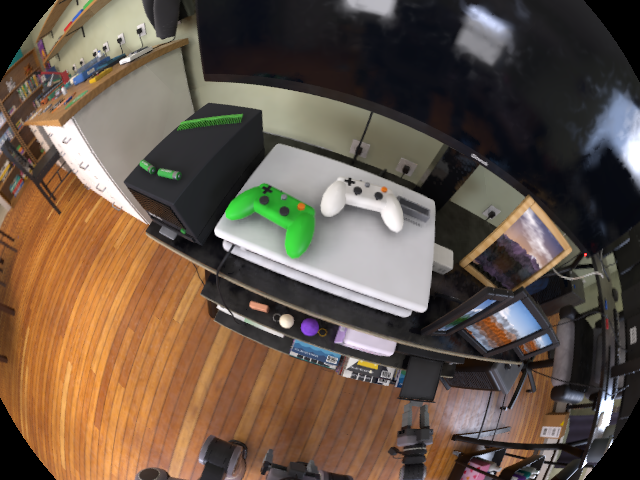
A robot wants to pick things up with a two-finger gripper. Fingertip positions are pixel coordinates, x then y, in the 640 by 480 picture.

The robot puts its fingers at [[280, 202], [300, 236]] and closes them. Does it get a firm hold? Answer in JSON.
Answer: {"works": false, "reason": "too_narrow"}

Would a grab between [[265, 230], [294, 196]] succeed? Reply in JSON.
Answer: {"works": true}

